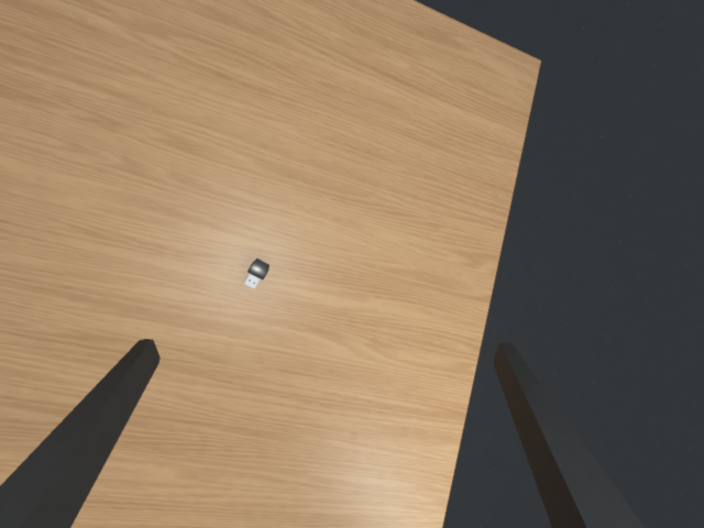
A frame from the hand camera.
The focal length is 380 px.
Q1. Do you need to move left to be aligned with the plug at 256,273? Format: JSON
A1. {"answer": true}

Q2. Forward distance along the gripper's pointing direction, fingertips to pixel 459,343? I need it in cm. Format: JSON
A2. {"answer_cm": 25.1}

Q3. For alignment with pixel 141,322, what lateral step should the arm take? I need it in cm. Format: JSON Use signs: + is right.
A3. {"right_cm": -19.8}

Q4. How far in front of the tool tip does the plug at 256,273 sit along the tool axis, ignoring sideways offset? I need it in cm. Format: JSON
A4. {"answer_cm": 23.5}

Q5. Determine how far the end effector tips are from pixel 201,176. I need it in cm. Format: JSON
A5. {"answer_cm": 32.2}

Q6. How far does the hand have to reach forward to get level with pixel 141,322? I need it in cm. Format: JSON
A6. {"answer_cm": 19.0}

